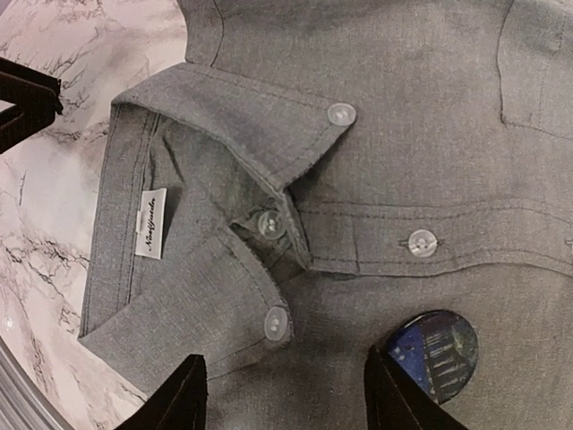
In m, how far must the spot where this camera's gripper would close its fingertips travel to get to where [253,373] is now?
0.025

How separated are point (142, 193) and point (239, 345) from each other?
86mm

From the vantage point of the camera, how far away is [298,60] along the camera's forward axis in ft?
0.456

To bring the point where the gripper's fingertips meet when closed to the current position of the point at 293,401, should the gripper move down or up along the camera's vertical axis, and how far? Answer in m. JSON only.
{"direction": "down", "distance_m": 0.025}

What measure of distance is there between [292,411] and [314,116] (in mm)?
124

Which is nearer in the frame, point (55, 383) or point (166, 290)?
point (166, 290)

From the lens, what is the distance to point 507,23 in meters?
0.103

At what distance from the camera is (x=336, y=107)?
12.2 centimetres

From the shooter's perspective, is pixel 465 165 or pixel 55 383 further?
pixel 55 383

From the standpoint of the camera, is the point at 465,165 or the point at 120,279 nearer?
the point at 465,165

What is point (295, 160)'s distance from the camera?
113 millimetres

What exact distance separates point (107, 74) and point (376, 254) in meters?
0.201

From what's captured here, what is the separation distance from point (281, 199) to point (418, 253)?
0.191 feet

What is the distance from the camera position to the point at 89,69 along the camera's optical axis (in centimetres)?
18.3

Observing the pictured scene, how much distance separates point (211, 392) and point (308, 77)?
5.85 inches

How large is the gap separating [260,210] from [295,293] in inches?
1.43

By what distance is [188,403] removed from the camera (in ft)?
0.245

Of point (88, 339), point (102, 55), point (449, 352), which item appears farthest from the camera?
point (102, 55)

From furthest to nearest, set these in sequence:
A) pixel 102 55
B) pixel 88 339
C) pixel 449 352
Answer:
pixel 102 55 > pixel 88 339 > pixel 449 352

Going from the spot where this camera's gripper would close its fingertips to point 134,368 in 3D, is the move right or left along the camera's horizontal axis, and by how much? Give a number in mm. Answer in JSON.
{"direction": "left", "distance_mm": 69}

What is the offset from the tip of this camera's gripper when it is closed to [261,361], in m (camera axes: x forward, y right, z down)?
(0.017, -0.008, 0.006)

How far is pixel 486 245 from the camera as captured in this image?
0.106m

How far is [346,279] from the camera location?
4.52 inches

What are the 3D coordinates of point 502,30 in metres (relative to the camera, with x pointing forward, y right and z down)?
(0.108, 0.112, -0.091)

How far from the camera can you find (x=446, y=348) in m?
0.102

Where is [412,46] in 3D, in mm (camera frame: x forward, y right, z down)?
(125, 64, -80)

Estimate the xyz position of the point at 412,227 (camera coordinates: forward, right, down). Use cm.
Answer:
(11.5, 5.3, 0.6)
